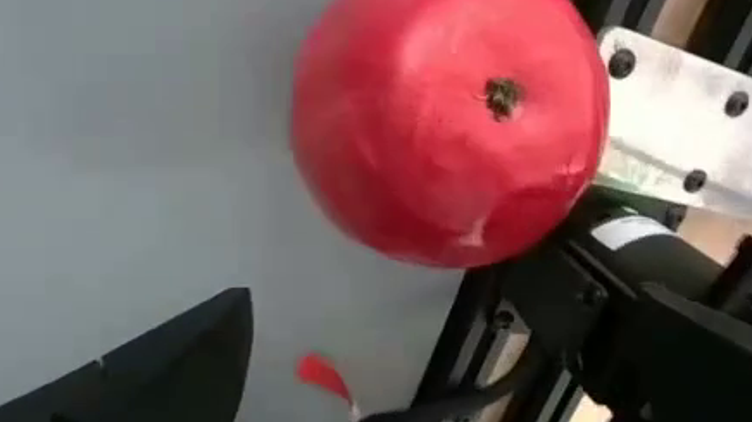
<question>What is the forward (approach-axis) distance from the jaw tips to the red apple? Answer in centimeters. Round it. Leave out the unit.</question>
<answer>2</answer>
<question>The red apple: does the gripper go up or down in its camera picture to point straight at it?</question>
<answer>up</answer>
